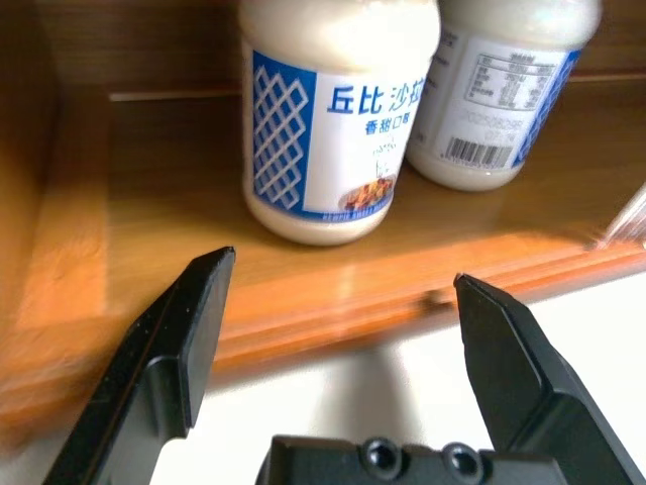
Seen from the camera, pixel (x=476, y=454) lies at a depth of 6.2 centimeters.
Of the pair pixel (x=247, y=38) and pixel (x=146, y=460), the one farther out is pixel (x=247, y=38).
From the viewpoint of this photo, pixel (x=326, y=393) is 12.2 centimeters away.
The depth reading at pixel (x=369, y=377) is 12.4 centimeters.
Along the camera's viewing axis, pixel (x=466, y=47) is 14.4 centimeters out.
